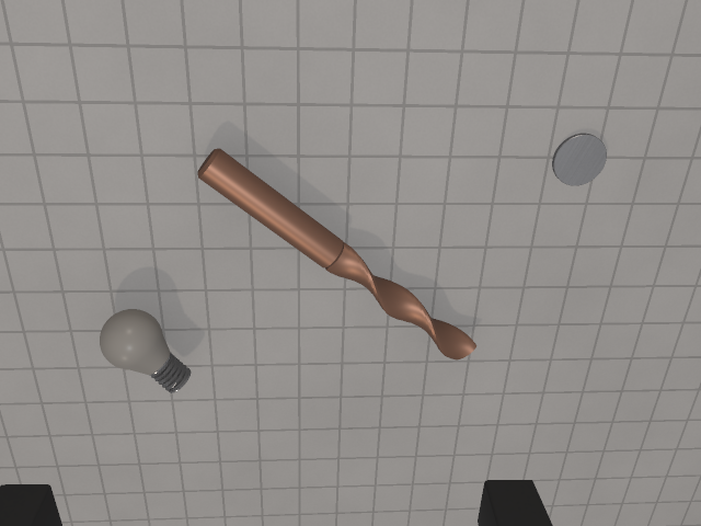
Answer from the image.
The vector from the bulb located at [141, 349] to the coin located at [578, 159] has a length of 170 mm.
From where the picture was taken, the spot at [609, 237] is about 239 mm away.
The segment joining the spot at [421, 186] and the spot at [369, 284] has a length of 40 mm.
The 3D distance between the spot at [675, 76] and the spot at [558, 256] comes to 74 mm.
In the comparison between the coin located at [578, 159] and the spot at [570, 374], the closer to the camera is the coin located at [578, 159].
